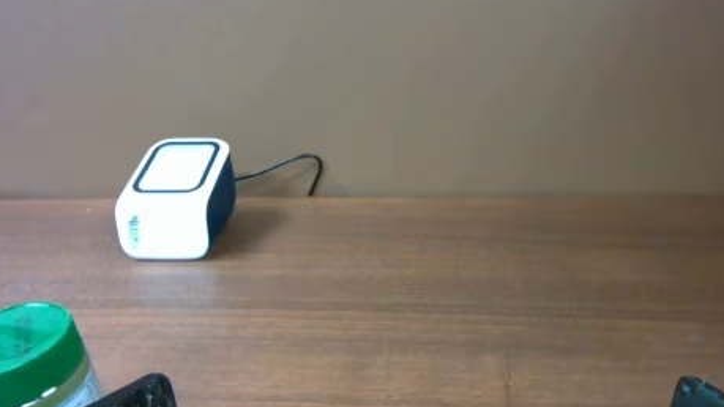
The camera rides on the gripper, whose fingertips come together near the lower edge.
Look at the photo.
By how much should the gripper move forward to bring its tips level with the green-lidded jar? 0.121 metres
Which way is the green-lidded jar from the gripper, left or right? left
